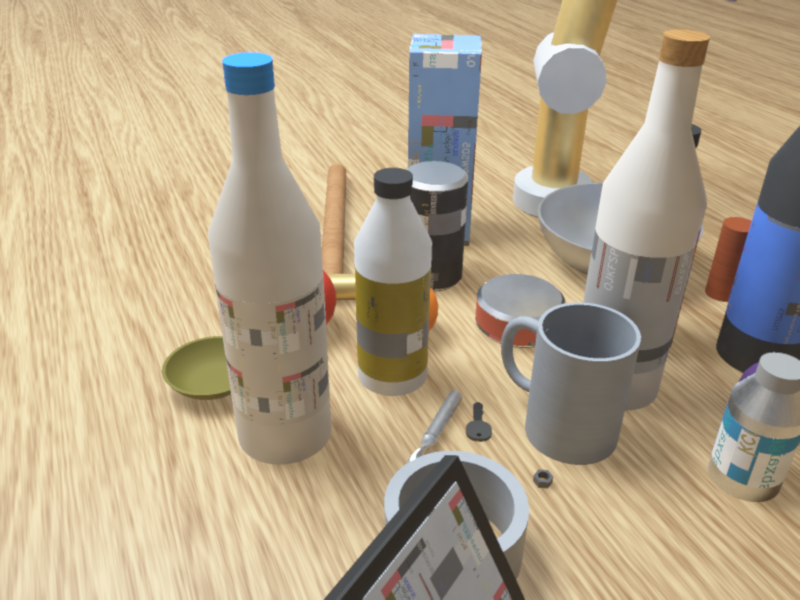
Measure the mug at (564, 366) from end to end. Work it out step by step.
Real span ≈ 12.3 cm
Edge pixels: (545, 455), (579, 302)
Span in the image = √((579 − 545)² + (455 − 302)²) = 157 px
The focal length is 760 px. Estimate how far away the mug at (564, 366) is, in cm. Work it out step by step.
Depth = focal length × real span ÷ span in the image = 760 × 12.3 ÷ 157 = 59.5 cm
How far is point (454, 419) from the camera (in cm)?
63.7
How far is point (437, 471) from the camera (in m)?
0.343
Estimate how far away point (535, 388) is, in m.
0.588
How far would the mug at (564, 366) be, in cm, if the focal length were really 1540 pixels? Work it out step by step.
Depth = focal length × real span ÷ span in the image = 1540 × 12.3 ÷ 157 = 120.6 cm
